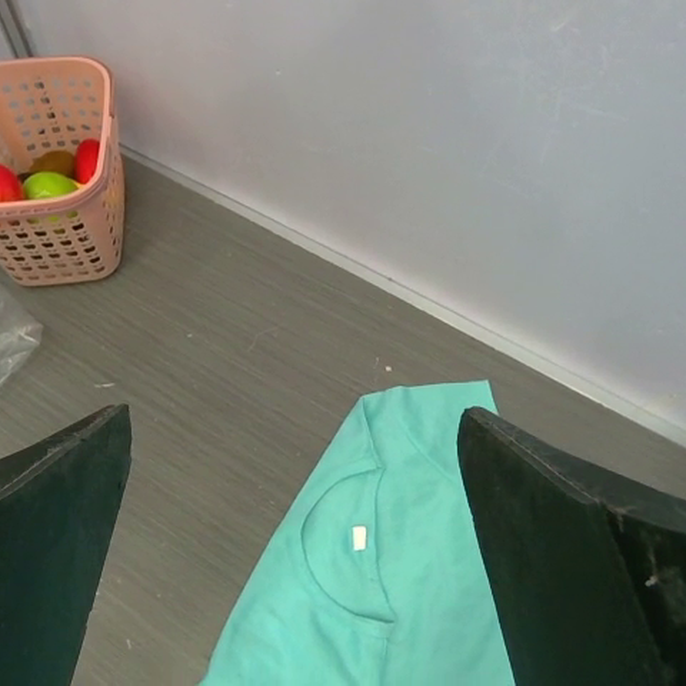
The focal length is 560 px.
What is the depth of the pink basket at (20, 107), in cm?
76.3
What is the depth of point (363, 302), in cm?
78.1
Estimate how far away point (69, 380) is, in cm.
70.6
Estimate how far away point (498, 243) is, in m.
0.66
